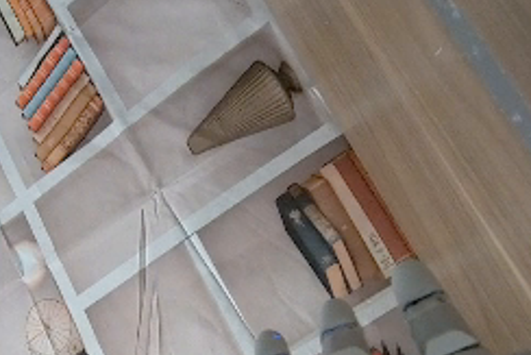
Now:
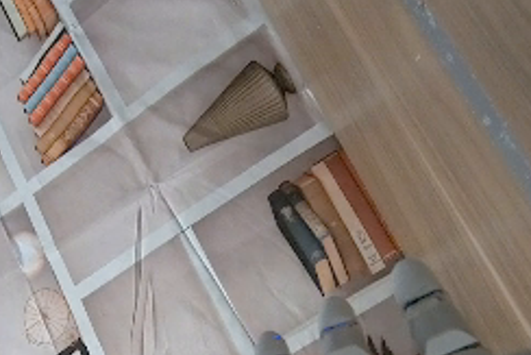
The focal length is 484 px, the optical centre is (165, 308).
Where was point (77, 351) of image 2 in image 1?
out of view
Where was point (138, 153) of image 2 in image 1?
[140, 158]
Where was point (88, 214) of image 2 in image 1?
[89, 221]
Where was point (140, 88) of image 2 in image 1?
[141, 90]
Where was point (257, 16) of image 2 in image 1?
[261, 14]
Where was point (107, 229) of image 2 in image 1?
[110, 237]
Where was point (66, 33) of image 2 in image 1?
[64, 36]
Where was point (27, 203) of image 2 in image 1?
[27, 211]
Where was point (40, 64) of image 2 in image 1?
[38, 68]
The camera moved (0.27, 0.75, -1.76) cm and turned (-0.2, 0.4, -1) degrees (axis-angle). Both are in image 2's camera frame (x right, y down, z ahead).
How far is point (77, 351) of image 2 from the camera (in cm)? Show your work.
In image 1: out of view, so can't triangulate
Depth ≈ 58.3 cm
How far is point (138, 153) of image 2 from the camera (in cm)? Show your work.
In image 1: (140, 158)
Lens distortion: small, but non-square pixels can throw off triangulation
Depth ≈ 59.4 cm
